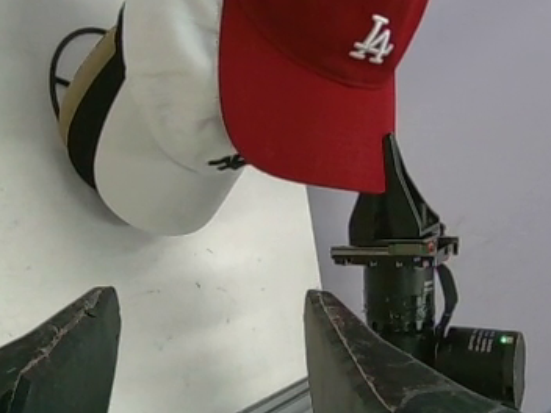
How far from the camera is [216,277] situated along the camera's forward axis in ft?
2.299

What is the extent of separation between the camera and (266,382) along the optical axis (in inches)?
29.52

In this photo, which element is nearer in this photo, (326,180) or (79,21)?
(326,180)

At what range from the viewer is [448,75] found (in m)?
0.846

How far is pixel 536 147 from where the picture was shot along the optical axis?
31.14 inches

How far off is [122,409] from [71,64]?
0.325 meters

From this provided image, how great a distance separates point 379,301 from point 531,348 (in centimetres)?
40.2

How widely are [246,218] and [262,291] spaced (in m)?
0.095

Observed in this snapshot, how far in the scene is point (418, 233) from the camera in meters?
0.478

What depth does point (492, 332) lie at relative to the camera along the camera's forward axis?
483 millimetres

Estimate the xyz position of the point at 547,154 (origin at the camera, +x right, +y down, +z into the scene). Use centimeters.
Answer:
(33.4, -6.4, 78.5)

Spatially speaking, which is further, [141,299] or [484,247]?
[484,247]

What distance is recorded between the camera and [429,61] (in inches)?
33.78

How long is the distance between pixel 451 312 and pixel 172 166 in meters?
0.262

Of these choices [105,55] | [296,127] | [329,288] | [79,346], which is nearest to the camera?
[79,346]

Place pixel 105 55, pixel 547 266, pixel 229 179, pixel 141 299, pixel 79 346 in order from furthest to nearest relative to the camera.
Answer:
pixel 547 266 → pixel 141 299 → pixel 229 179 → pixel 105 55 → pixel 79 346

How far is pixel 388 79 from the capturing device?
0.454 m

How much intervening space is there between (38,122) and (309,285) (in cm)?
46.8

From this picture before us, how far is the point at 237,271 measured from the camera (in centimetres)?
73.5

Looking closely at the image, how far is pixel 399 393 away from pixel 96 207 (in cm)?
51.9

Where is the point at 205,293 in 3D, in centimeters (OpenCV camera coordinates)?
(-7.8, 9.7, 68.0)

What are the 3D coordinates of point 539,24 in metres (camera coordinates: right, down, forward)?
(0.324, -0.224, 0.788)
